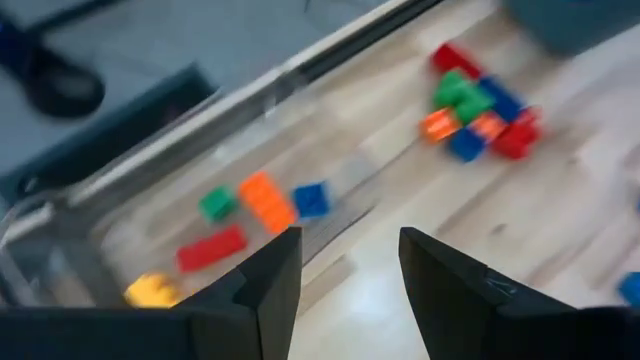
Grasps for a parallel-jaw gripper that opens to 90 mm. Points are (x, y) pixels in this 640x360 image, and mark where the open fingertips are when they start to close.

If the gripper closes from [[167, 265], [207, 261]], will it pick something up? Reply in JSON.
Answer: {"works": false, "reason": "finger_hits_object"}

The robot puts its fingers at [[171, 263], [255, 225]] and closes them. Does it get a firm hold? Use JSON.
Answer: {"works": true}

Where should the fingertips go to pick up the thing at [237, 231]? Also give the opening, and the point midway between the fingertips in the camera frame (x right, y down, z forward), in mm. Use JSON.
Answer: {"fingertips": [[182, 277], [247, 220]], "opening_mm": 84, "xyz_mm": [-110, 67, 331]}

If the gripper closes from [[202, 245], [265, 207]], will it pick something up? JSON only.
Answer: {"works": false, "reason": "slips"}

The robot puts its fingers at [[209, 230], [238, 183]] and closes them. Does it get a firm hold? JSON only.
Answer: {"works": false, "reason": "blocked"}

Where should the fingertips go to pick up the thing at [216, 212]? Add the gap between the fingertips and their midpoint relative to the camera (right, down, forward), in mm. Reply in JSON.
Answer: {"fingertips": [[214, 186], [231, 230]], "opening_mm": 51, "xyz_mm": [-105, 26, 340]}

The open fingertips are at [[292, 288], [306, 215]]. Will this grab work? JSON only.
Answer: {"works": false, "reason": "finger_hits_object"}

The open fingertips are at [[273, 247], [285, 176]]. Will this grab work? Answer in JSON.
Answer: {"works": true}

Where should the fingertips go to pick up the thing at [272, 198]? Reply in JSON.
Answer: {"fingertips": [[276, 242], [288, 181]]}

